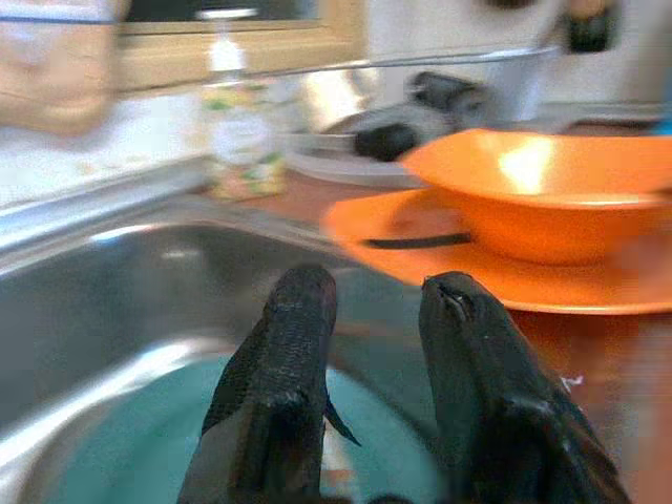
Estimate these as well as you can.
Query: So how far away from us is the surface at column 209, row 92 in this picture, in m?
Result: The z-distance from the camera to the surface at column 209, row 92 is 0.410 m.
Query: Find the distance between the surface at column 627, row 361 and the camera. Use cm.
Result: The surface at column 627, row 361 lies at roughly 19.4 cm from the camera.
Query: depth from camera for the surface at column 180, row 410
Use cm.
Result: Looking through the camera, the surface at column 180, row 410 is about 31.1 cm away.
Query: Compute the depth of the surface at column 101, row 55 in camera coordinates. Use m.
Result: The surface at column 101, row 55 is at a depth of 0.417 m.
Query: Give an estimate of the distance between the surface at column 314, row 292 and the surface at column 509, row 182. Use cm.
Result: The 3D distance between the surface at column 314, row 292 and the surface at column 509, row 182 comes to 31.3 cm.
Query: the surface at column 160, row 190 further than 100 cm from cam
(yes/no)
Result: No.
